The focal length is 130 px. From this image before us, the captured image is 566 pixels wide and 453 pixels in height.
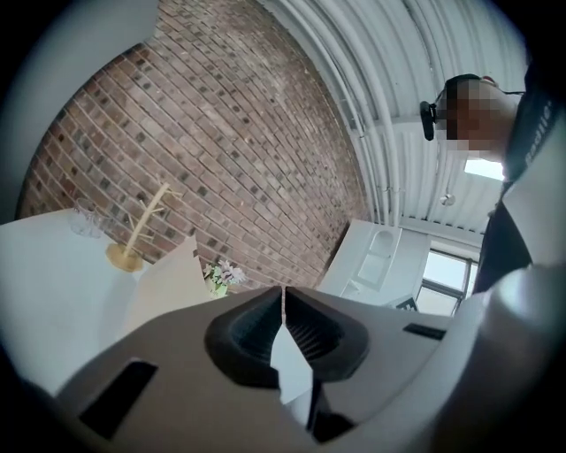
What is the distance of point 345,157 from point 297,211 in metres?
0.862

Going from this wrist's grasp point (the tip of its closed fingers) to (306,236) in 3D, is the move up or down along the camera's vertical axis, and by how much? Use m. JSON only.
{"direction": "down", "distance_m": 0.065}

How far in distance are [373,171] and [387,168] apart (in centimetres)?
18.5

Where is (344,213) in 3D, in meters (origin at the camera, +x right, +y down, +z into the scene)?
(0.705, -0.097, 1.439)

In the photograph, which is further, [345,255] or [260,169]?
[345,255]

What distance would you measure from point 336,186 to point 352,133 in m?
0.683

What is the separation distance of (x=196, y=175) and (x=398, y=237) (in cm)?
159.8

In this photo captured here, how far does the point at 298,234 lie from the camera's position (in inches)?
39.64

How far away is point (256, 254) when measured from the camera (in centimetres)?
80.0

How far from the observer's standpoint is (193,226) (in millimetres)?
548

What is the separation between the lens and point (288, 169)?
2.711 feet

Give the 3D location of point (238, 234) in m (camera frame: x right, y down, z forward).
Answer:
(-0.239, 0.064, 0.701)

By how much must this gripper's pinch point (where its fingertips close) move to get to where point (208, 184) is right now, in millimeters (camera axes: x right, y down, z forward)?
(-348, -226, 445)

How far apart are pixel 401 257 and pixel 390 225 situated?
0.589 metres

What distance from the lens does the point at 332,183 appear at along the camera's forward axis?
117.1 cm

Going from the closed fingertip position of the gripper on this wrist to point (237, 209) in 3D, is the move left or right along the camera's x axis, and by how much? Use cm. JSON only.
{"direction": "left", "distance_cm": 24.2}

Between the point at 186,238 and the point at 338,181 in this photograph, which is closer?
the point at 186,238

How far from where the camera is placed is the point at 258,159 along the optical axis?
2.248 ft

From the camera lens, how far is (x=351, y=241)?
133.2cm

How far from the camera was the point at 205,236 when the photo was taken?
59.2 centimetres

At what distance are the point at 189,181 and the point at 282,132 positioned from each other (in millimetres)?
604

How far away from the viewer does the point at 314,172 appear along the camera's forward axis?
0.984 meters

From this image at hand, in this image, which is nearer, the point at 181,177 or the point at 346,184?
the point at 181,177

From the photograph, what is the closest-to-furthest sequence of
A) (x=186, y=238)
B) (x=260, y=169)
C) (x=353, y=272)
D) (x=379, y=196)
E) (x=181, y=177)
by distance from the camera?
1. (x=181, y=177)
2. (x=186, y=238)
3. (x=260, y=169)
4. (x=353, y=272)
5. (x=379, y=196)

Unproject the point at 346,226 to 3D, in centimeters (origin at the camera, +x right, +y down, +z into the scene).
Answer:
(77.3, 5.8, 153.1)

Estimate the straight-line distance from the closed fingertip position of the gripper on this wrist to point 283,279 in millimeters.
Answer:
979

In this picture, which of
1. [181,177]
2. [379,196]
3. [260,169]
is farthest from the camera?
[379,196]
